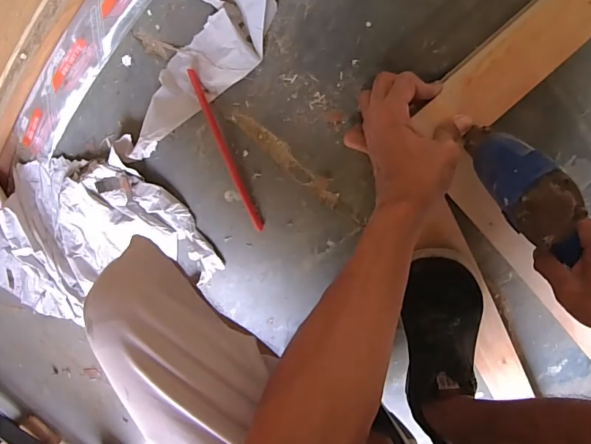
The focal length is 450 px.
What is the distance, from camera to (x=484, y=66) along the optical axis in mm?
378

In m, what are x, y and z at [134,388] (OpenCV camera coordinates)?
(-0.141, 0.143, 0.353)

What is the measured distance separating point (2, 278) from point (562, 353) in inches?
35.07

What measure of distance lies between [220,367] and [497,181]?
0.26 metres

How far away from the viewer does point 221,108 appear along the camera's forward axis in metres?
0.46

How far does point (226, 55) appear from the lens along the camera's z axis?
0.42 m

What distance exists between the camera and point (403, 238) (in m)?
0.36

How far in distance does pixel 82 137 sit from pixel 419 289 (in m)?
0.44

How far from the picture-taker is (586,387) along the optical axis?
0.64 m

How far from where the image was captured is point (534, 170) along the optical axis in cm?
27.2

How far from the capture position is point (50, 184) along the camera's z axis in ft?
1.73

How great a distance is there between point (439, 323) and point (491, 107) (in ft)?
0.81

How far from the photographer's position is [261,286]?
57.3cm

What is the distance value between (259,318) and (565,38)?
0.50 metres

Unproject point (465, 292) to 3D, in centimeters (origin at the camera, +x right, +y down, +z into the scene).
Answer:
(19.7, 8.6, 50.1)

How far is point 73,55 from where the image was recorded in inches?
17.01

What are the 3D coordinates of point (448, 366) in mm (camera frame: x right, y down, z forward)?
(166, 164, 468)

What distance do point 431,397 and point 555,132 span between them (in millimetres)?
333
